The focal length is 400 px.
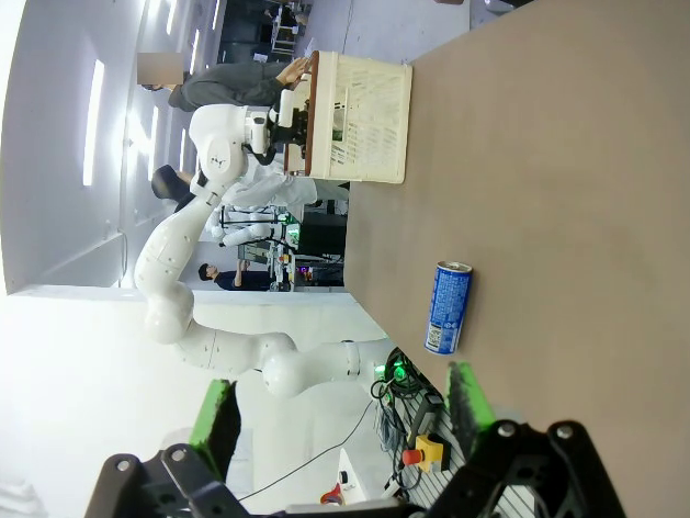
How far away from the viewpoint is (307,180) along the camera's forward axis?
2.003 meters

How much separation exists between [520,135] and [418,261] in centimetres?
33.5

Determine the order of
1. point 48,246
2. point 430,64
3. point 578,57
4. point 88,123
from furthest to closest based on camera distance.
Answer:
point 88,123, point 48,246, point 430,64, point 578,57

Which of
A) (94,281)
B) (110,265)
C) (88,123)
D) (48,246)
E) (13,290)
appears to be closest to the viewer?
(13,290)

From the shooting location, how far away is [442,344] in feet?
1.847

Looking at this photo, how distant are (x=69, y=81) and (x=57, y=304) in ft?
5.519

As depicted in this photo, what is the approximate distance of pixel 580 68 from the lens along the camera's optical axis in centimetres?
33.6

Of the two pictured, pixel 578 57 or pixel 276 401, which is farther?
pixel 276 401

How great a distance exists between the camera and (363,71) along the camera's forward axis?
718 millimetres

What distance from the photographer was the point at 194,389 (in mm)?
1935

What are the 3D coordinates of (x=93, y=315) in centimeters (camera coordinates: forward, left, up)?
(174.7, 130.4, -28.5)

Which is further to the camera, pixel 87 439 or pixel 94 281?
pixel 94 281

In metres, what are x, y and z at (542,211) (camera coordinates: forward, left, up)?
(0.414, -0.227, 0.056)

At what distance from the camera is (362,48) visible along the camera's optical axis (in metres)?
3.522

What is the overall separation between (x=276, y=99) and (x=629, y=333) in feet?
6.021

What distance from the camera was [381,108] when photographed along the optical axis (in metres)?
0.744

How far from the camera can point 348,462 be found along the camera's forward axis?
3.943ft

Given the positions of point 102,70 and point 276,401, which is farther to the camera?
point 102,70

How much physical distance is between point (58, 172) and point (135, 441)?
189.4cm

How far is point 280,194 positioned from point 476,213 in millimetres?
1540

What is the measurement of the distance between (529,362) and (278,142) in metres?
0.672

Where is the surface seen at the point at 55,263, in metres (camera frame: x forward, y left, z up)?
(2.279, 2.057, -0.022)

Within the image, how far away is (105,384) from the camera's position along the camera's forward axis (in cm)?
181.1
